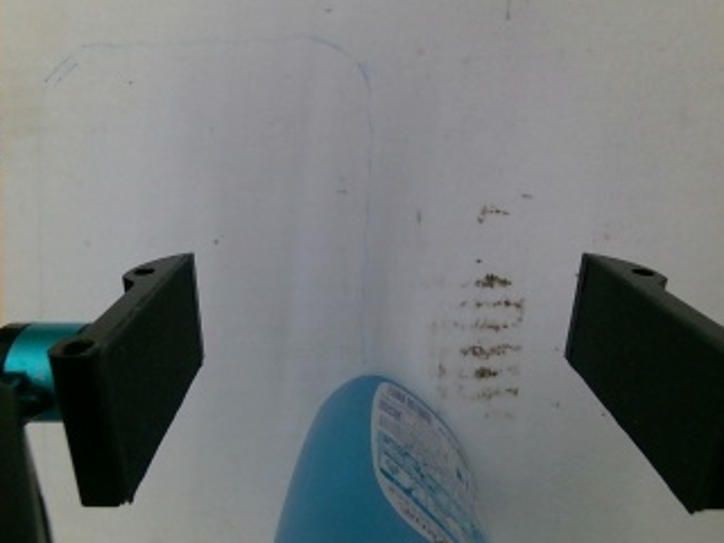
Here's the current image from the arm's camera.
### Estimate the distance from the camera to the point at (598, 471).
About 24.2 cm.

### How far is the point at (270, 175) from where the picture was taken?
Approximately 24.4 cm.

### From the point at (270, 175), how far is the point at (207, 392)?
Around 11.8 cm, point to point.

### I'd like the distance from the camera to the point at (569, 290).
23.7 cm.

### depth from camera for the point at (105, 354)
Close to 6.8 cm.

